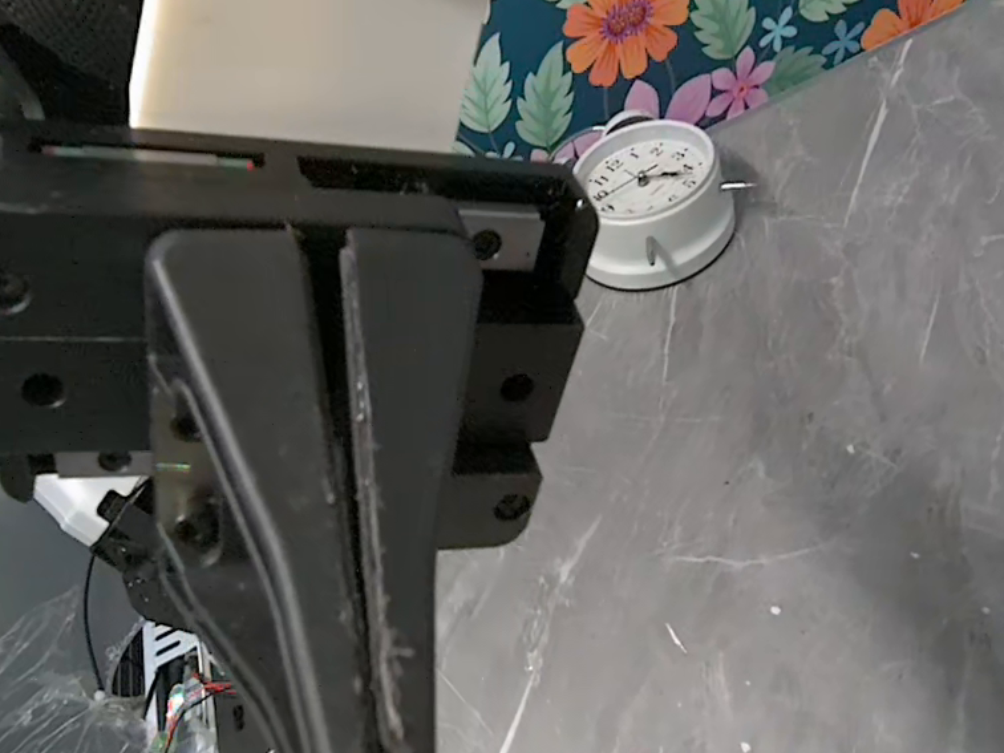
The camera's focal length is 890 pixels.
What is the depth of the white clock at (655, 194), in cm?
64.5
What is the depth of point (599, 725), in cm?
44.8
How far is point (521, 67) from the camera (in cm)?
71.1
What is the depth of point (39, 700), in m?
0.56
